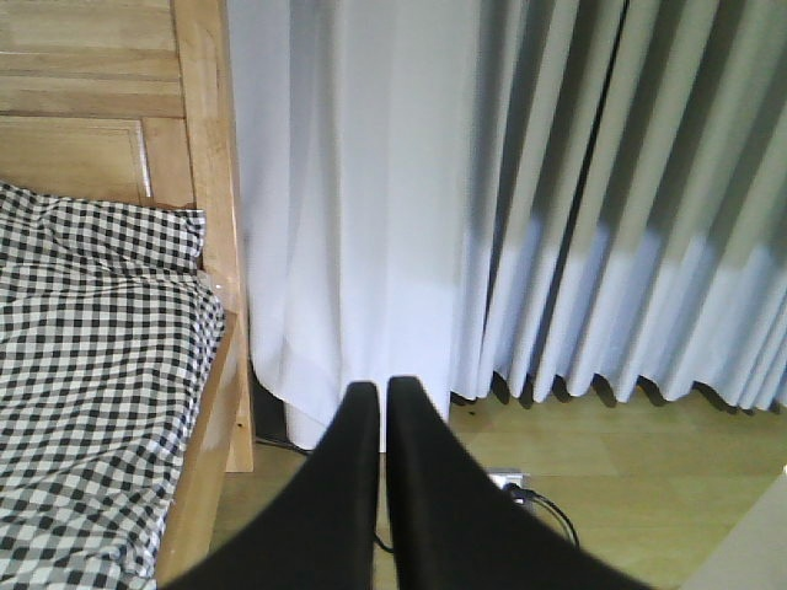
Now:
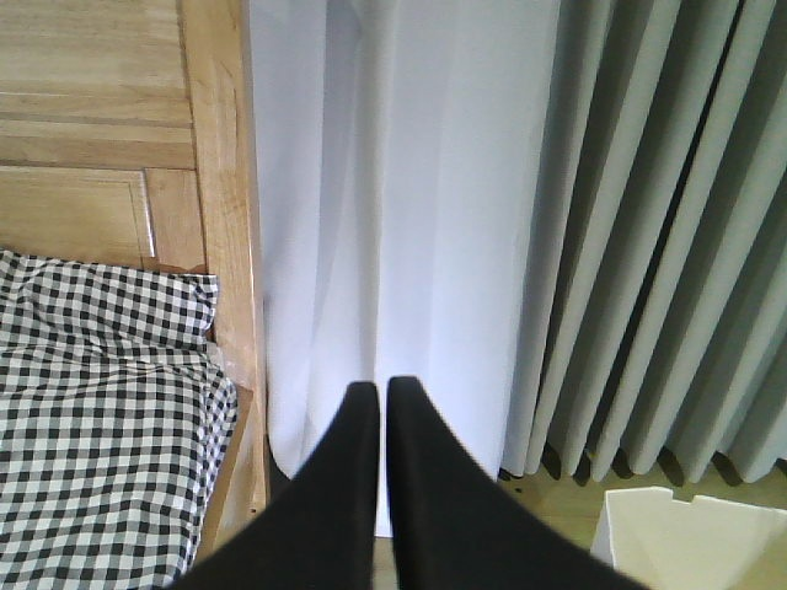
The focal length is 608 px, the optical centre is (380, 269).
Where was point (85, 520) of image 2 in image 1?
[109, 380]
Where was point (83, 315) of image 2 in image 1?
[92, 241]
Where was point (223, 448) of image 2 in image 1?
[213, 350]
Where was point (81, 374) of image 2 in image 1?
[96, 283]
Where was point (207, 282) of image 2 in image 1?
[195, 215]
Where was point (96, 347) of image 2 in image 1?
[105, 267]
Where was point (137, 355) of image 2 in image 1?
[139, 274]
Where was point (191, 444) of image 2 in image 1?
[189, 332]
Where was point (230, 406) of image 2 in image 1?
[218, 319]
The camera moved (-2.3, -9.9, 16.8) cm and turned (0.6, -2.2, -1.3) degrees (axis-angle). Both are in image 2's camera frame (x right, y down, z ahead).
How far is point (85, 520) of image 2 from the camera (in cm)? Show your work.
Match in image 1: (109, 380)
Lens distortion: small
Without the rotation = (109, 380) rotated by (-0.6, 2.2, 1.3) degrees = (134, 379)
Parallax in y = 379 − 520 = -141 px
Pixels from centre = 379 − 269 = 110 px
Depth = (focal length × move down − pixels from centre × move ahead) / parallax = (608 × (-9.9) − 110 × 16.8) / (-141) = (-6019.2 − 1848) / (-141) = -7867.2 / (-141) = 55.8 cm
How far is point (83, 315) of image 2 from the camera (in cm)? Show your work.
Match in image 1: (92, 241)
Lens distortion: small
Without the rotation = (92, 241) rotated by (-0.6, 2.2, 1.3) degrees = (121, 242)
Parallax in y = 242 − 315 = -73 px
Pixels from centre = 242 − 269 = -27 px
Depth = (focal length × move down − pixels from centre × move ahead) / parallax = (608 × (-9.9) − (-27) × 16.8) / (-73) = (-6019.2 − (-453.6)) / (-73) = -5565.6 / (-73) = 76.2 cm
